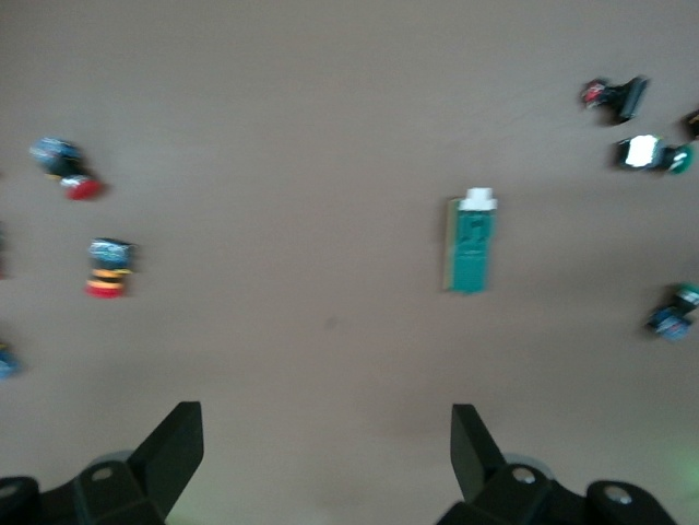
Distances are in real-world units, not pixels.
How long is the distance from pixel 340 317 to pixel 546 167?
0.34 meters

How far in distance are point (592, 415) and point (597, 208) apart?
0.991ft

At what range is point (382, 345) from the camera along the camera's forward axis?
59.6 cm

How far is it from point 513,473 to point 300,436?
55.6 centimetres

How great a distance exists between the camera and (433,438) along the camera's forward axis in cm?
61.8

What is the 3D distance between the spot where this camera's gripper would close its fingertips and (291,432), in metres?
0.49

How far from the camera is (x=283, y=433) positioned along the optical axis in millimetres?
613

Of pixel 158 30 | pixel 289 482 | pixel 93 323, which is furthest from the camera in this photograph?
pixel 289 482

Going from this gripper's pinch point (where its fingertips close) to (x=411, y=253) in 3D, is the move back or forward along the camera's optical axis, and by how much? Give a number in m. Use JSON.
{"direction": "forward", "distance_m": 0.414}

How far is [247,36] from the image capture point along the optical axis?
1.754ft

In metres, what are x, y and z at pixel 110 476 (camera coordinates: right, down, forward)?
(-0.060, 0.052, 0.105)

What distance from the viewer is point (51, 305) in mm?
579

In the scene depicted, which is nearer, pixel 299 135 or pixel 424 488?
pixel 299 135

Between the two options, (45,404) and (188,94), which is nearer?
(188,94)

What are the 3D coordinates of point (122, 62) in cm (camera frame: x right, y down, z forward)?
(-29.4, -26.1, 53.6)

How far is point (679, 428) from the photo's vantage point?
0.62m

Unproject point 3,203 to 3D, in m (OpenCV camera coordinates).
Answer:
(-0.464, -0.084, 0.558)

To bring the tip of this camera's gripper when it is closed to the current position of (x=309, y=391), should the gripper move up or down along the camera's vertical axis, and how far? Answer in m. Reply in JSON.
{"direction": "down", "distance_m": 0.114}

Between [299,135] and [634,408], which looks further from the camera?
[634,408]

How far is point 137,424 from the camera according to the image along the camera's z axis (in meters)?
0.61

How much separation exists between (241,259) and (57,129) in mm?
290

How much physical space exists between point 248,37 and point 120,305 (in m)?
0.40

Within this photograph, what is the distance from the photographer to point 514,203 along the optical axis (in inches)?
22.53

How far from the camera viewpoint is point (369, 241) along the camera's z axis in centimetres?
57.5

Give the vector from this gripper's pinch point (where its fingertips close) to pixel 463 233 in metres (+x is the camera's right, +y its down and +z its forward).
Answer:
(0.150, -0.105, 0.371)

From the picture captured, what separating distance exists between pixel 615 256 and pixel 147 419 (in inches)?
27.62

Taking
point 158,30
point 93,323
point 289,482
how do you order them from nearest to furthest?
point 158,30
point 93,323
point 289,482
